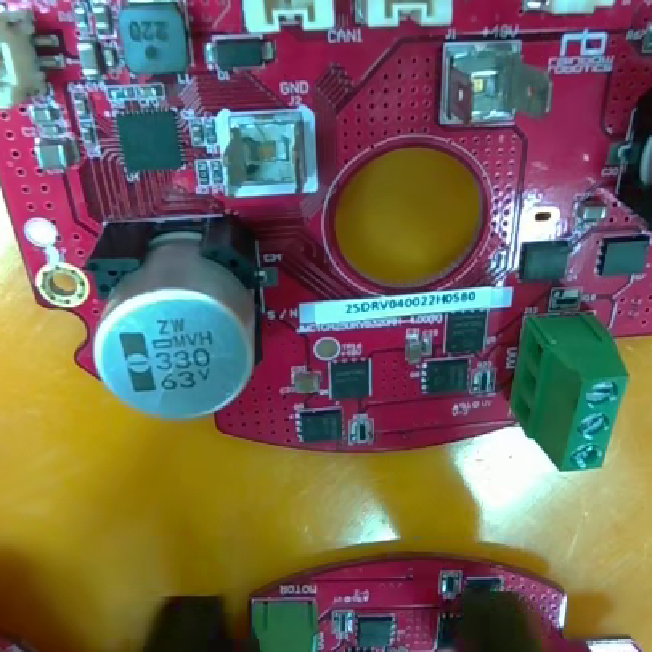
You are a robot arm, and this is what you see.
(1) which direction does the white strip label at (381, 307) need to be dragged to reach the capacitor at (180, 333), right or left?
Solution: left
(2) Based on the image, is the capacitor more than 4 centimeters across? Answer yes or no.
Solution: no
